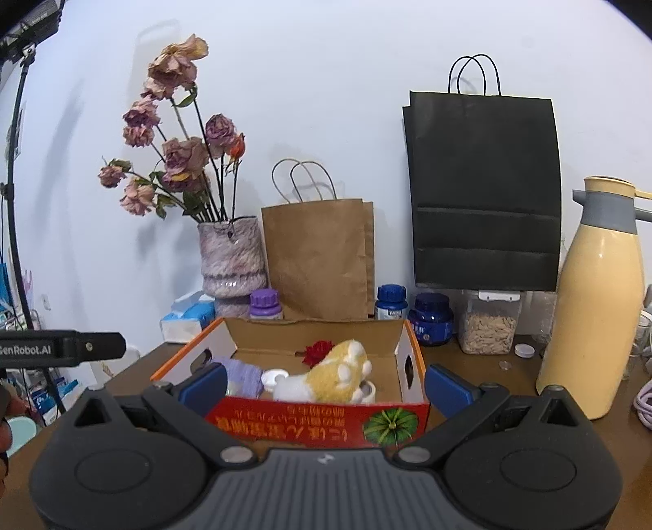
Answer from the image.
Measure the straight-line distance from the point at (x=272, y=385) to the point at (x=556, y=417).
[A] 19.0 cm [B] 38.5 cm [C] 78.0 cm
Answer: B
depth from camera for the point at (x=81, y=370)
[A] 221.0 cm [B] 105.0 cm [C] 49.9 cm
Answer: B
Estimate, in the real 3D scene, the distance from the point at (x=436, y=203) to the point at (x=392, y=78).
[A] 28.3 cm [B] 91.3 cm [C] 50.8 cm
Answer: A
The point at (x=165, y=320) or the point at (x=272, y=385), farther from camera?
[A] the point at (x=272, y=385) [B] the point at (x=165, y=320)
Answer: B
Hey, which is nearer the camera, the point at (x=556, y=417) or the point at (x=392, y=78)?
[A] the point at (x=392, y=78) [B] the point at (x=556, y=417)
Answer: B
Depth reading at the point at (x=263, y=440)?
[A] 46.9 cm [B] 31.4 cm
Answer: B
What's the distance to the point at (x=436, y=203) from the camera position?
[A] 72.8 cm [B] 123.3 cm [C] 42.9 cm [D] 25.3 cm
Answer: C
